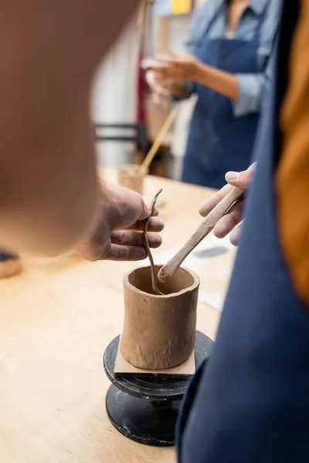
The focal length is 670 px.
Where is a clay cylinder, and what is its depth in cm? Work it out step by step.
Location: (159, 319)
Edge pixels: (151, 369), (158, 267)
Apparent span = √((158 − 151)² + (369 − 267)²) = 102 px
Actual span ≈ 11.5 cm
Depth = focal length × actual span / apparent span = 670 × 11.5 / 102 = 75.5 cm
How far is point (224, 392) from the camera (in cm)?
52.6
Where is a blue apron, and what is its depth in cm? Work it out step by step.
Location: (217, 115)
Edge pixels: (209, 186), (265, 10)
Apparent span = √((265 − 209)² + (186 − 10)²) = 185 px
Actual span ≈ 47.4 cm
Depth = focal length × actual span / apparent span = 670 × 47.4 / 185 = 171.7 cm
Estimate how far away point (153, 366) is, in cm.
75.8
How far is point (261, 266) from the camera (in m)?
0.510
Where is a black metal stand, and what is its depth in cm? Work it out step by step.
Location: (147, 398)
Edge pixels: (119, 431), (205, 336)
Apparent span = √((205 − 119)² + (431 − 336)²) = 128 px
Actual span ≈ 14.4 cm
Depth = focal length × actual span / apparent span = 670 × 14.4 / 128 = 75.4 cm
